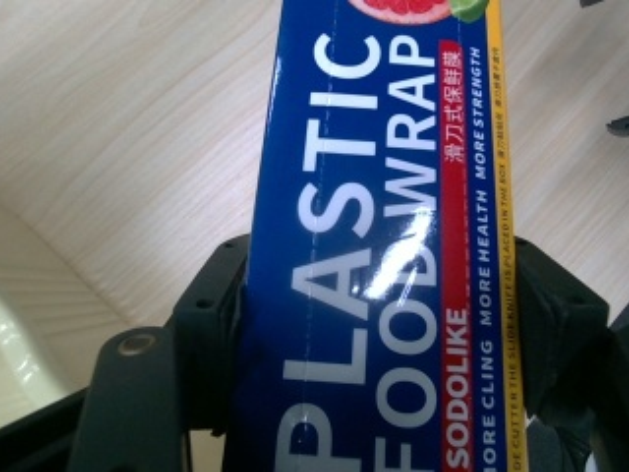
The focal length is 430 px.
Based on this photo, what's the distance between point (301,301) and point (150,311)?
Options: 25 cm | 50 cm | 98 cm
25 cm
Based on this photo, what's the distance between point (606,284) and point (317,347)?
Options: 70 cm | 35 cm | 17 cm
35 cm
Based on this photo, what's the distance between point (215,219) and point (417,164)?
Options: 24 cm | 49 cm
24 cm
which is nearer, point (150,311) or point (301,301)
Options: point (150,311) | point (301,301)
point (301,301)
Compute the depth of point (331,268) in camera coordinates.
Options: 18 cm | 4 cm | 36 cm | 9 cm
9 cm
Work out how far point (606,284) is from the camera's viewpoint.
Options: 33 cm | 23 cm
33 cm
